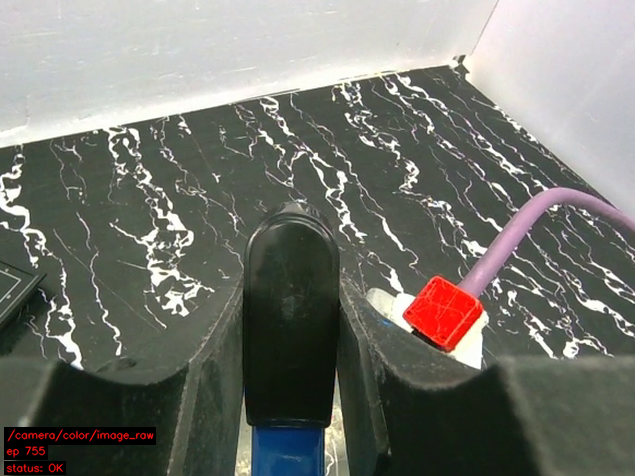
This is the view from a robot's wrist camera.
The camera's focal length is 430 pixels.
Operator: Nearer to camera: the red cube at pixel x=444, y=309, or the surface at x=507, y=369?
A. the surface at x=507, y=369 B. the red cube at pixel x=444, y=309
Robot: A
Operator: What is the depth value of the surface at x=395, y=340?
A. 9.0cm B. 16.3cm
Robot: A
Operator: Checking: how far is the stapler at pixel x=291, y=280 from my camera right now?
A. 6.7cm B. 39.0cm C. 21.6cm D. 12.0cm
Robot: D
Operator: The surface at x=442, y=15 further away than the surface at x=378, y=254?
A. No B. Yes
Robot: B
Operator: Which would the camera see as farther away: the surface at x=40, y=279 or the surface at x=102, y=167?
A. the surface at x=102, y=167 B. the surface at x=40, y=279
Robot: A
